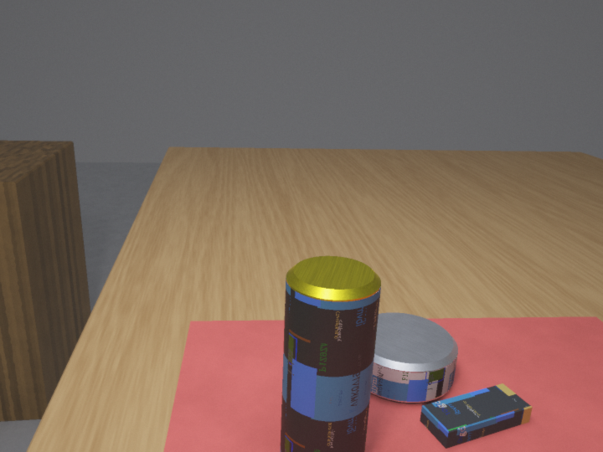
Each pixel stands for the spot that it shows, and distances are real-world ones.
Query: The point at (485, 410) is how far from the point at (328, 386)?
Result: About 14.8 cm
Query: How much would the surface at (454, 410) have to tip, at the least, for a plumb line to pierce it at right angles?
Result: About 0°
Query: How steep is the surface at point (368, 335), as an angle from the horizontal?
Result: About 90°
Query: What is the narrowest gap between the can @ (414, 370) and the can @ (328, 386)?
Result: About 5.2 cm
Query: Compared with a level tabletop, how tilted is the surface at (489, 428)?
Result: About 90°
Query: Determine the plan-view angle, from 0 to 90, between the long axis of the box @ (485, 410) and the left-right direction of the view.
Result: About 23°
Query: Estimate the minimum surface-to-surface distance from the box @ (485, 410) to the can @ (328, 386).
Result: About 5.6 cm
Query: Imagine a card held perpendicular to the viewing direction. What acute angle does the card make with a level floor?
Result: About 71°
